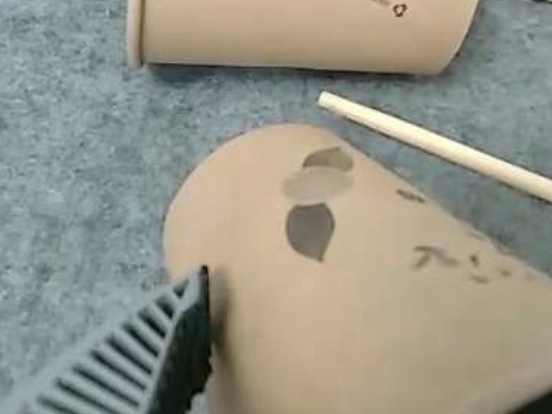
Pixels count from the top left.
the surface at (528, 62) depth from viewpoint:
22.2 cm
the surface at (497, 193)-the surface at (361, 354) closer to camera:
the surface at (361, 354)
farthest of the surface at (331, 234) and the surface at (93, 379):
the surface at (331, 234)
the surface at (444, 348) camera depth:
9.3 cm
